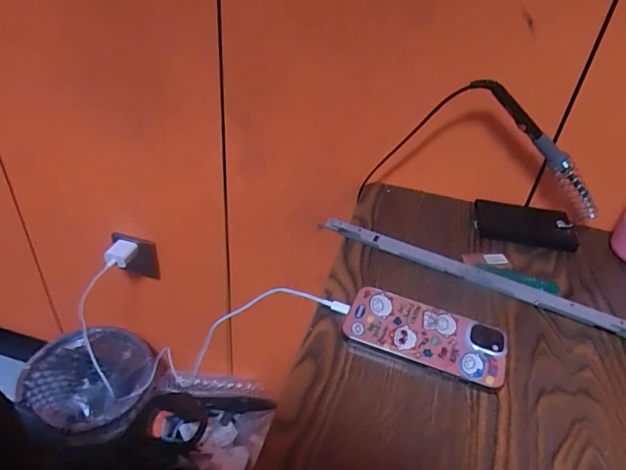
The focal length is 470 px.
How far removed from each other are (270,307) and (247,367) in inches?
8.41

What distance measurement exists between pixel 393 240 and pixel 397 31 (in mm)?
224

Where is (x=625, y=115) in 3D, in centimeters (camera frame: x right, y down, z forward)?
(33.6, -12.8, 50.1)

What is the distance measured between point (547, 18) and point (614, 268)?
0.936ft

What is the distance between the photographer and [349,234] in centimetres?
54.8

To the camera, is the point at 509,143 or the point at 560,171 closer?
the point at 560,171

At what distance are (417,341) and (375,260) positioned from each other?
0.122 meters

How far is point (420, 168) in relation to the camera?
2.057 feet

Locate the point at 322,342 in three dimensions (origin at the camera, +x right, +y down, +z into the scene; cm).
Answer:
(0.9, 9.8, 42.7)

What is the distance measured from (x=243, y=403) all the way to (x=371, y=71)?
738 mm

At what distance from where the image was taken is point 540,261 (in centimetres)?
53.0

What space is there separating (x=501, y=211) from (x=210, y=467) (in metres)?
0.659

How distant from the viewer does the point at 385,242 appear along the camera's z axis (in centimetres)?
54.0

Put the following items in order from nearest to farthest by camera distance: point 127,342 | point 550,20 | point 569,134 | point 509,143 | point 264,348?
point 550,20, point 569,134, point 509,143, point 127,342, point 264,348

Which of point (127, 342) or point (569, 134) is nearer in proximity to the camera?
point (569, 134)

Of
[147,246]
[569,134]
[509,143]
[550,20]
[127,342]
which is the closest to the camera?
[550,20]

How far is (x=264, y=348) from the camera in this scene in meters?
1.160

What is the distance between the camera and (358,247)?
53.2 cm

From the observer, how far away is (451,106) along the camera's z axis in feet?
1.712

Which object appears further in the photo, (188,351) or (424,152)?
(188,351)

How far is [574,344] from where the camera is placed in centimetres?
44.2

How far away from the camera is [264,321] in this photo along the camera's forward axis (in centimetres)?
111.0

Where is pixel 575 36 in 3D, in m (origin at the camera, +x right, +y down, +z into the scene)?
(0.289, -0.217, 0.513)
